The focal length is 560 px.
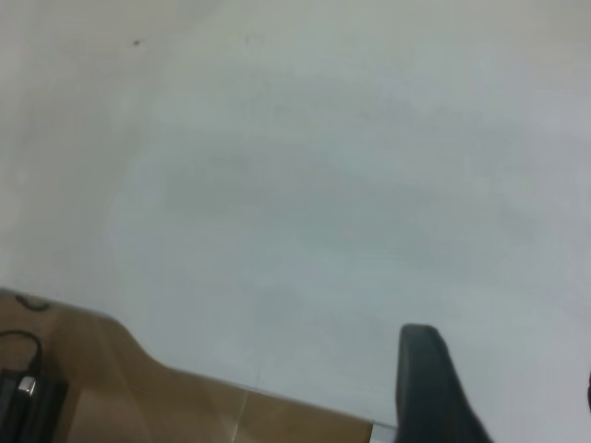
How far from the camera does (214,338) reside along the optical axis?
0.421 meters

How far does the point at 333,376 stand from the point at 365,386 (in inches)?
0.92

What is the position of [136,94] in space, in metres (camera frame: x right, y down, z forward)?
(-0.137, -0.117, 0.501)

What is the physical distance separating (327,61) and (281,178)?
0.125 meters

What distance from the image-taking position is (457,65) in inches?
20.01

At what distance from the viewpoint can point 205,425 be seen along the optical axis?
4.000 feet

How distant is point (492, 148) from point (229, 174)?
0.223m

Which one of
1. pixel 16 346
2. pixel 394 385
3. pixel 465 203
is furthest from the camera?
pixel 16 346

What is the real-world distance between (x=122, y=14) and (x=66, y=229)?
0.219m

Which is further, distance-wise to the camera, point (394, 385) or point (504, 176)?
point (504, 176)

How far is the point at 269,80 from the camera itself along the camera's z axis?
505mm

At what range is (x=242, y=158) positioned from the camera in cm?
47.7

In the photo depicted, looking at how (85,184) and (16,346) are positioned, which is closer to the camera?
(85,184)

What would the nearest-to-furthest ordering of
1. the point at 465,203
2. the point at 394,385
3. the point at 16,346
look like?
the point at 394,385 → the point at 465,203 → the point at 16,346

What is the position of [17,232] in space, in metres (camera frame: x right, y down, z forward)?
(-0.219, 0.005, 0.454)

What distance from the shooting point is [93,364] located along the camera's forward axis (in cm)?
127.2

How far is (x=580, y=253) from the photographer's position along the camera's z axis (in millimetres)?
441

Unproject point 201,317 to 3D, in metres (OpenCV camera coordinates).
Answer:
(-0.067, 0.069, 0.427)

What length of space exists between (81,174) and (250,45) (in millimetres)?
191

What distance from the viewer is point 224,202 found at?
462 mm

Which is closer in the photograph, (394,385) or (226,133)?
(394,385)

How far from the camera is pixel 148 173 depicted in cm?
47.2

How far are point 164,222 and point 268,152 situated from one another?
10.5 cm
